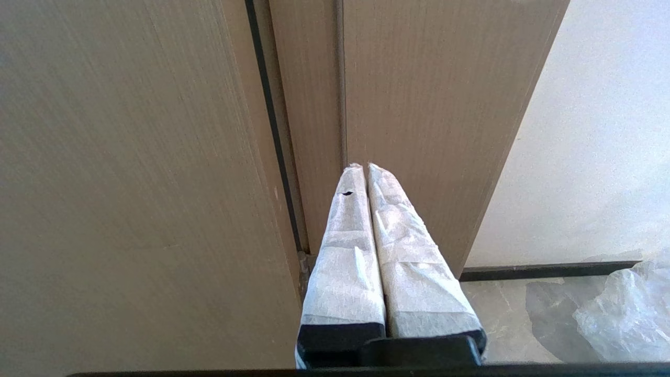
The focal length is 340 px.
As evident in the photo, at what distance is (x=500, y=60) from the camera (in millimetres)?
303

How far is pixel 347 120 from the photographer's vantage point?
346 millimetres

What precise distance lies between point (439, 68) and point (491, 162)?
0.138 metres

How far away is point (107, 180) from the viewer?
12.31 inches

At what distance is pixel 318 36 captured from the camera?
296 mm

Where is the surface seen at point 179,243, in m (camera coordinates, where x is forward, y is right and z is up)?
(0.382, -0.175, -0.054)

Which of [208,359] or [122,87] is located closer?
[122,87]

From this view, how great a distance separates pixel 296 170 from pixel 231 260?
13.3 cm

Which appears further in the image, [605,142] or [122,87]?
[605,142]

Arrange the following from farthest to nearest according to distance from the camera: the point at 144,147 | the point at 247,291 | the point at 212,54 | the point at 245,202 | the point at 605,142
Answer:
1. the point at 605,142
2. the point at 247,291
3. the point at 245,202
4. the point at 144,147
5. the point at 212,54

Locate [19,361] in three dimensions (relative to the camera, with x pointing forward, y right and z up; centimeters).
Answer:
(62.3, -57.8, -30.3)

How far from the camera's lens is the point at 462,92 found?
1.064ft

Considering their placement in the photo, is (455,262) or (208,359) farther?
(208,359)

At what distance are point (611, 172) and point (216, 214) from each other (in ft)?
2.276

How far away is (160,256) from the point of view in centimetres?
40.0

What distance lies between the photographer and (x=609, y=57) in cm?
47.4

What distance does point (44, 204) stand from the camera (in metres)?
0.334

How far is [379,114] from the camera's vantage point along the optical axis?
1.120 ft

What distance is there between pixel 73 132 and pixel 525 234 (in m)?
0.809

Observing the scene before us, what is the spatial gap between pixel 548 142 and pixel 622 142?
0.419 ft

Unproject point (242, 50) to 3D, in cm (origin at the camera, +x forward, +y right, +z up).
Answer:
(25.4, -7.0, 10.7)

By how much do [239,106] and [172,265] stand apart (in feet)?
0.814

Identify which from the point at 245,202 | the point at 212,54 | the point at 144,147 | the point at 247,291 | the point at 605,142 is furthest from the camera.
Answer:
the point at 605,142
